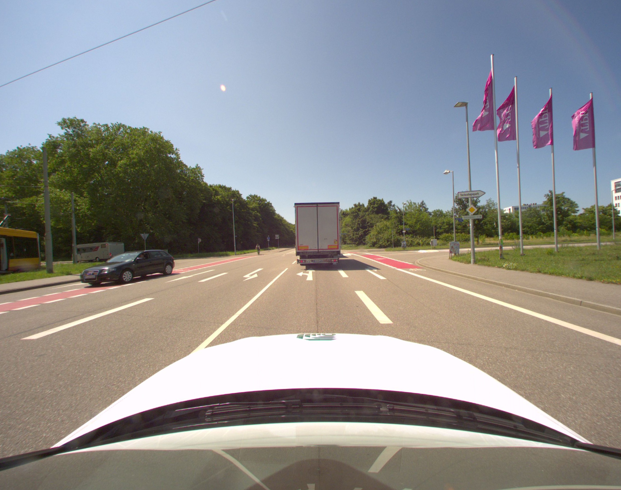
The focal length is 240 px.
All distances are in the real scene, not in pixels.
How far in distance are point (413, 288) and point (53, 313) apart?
377 inches

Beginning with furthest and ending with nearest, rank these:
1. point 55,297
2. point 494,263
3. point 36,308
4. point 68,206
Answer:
1. point 68,206
2. point 494,263
3. point 55,297
4. point 36,308

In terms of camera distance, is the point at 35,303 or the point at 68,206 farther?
the point at 68,206

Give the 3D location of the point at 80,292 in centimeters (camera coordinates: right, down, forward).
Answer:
(-837, 171, 881)

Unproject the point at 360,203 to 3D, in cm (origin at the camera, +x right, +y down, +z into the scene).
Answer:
(1334, -1081, 6354)

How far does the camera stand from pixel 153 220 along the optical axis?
38574 mm

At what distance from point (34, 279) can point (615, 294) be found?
77.4 feet

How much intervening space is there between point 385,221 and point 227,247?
123 feet

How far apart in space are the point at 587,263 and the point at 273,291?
1373 cm

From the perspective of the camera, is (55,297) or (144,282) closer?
(55,297)

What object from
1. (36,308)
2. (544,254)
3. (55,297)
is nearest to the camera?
(36,308)

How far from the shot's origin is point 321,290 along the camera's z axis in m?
7.66

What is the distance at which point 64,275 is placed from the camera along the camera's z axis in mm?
14719

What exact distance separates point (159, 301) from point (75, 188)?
44331 mm

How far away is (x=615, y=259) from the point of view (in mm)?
12296

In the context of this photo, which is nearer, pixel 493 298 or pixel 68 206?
pixel 493 298

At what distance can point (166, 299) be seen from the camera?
6945mm

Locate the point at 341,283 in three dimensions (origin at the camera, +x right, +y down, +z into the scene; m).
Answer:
(1.15, 1.41, 8.96)

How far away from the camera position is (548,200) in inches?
1309

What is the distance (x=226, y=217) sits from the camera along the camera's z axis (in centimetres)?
5218

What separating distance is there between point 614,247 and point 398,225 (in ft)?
94.9

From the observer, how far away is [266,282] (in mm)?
9449

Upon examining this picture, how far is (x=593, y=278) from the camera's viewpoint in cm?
739
